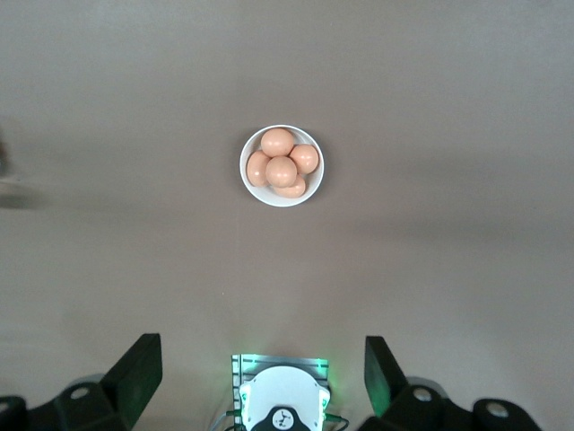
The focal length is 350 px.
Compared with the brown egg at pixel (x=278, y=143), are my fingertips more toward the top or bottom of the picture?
Bottom
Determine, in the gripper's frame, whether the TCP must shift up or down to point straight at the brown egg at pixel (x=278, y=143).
Up
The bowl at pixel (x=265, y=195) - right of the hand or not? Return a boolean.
False
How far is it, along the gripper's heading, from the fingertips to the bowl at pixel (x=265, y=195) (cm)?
36.4 cm
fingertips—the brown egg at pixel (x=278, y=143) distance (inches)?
13.9 in
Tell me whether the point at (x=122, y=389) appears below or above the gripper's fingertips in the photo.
Below
